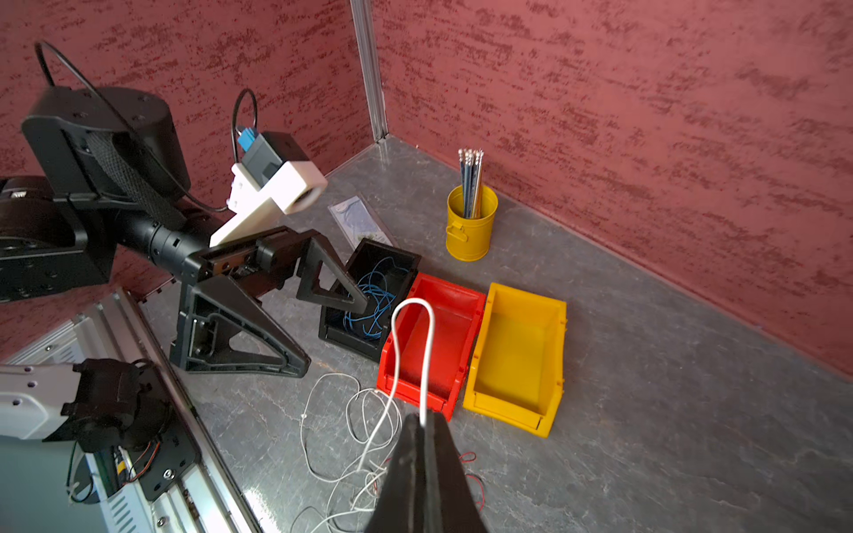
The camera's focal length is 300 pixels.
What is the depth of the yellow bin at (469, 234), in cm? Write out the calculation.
Real size ≈ 8.2 cm
Edges: (448, 222), (492, 224)
Size in the image = sqrt((492 - 448)^2 + (224 - 222)^2) = 44 px
Distance = focal length * real size / size in the image = 300 * 8.2 / 44 = 55.9 cm
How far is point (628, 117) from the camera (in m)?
0.48
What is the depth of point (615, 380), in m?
0.48
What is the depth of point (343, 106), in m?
0.81
